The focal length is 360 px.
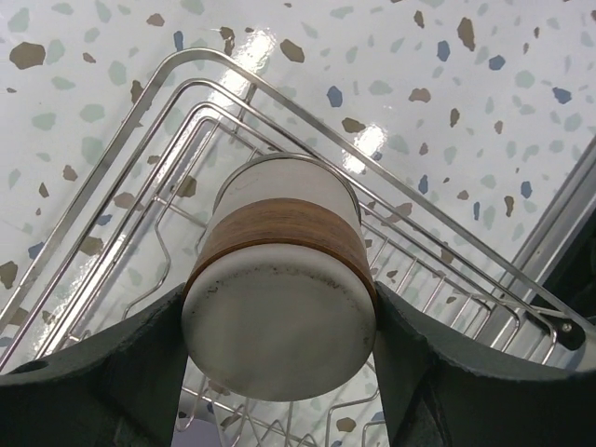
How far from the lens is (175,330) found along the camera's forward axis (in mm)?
112

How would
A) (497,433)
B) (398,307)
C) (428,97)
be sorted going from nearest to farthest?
(497,433), (398,307), (428,97)

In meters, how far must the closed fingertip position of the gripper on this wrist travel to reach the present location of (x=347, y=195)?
0.052

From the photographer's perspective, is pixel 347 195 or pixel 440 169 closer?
pixel 347 195

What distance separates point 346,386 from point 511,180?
0.772ft

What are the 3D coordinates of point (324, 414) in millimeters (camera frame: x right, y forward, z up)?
(18, 317, -166)

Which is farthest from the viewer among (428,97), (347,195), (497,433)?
(428,97)

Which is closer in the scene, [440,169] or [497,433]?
[497,433]

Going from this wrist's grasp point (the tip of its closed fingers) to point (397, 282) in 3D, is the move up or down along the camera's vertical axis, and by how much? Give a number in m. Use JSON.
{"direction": "down", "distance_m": 0.024}

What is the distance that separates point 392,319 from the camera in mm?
103

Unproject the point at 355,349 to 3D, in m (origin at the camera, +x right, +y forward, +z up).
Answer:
(0.017, 0.118, -0.040)

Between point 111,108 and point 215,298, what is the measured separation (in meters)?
0.202

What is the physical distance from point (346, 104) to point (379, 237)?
11.1 centimetres

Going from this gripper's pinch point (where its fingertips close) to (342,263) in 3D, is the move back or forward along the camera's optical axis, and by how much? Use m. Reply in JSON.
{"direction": "back", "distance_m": 0.035}

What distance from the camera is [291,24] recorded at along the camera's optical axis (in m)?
0.265

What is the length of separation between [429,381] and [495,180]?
29.5cm

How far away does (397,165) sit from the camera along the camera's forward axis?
29.9 centimetres

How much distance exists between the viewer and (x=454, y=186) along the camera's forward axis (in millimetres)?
313

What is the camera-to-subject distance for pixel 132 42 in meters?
0.245

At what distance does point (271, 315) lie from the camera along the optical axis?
0.113 metres

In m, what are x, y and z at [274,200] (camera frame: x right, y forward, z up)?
(-0.011, 0.131, 0.009)

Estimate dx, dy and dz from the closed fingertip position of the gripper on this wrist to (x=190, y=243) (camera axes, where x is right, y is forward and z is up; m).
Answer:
(-0.077, 0.124, 0.012)

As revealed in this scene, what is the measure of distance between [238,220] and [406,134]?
0.215 meters

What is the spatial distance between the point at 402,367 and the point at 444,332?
0.045ft

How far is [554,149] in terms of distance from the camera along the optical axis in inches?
12.96

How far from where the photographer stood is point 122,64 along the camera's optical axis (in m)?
0.245

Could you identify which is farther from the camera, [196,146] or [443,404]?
[196,146]
